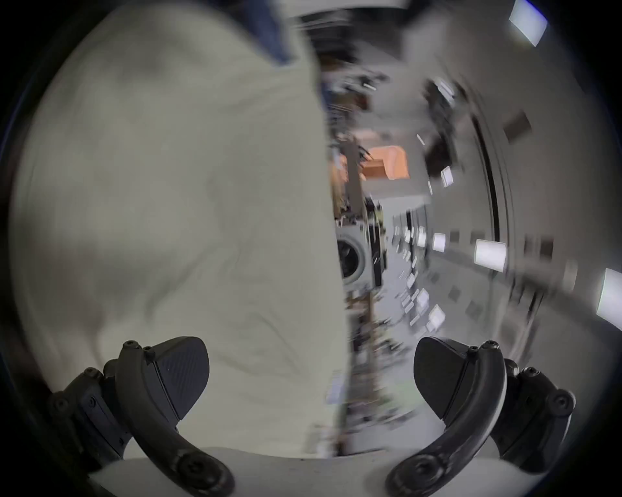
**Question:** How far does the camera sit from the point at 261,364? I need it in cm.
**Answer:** The camera is 25.2cm from the point at 261,364.

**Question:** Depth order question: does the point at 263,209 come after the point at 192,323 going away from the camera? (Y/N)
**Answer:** Y

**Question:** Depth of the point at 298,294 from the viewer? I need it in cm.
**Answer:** 42.7cm or so.

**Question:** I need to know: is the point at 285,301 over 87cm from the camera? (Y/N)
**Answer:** N

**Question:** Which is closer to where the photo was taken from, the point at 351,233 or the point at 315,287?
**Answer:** The point at 315,287 is nearer.

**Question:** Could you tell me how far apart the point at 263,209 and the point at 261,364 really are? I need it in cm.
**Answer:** 26.1cm or so.

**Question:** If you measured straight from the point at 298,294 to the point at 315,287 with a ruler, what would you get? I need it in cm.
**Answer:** About 13.9cm apart.

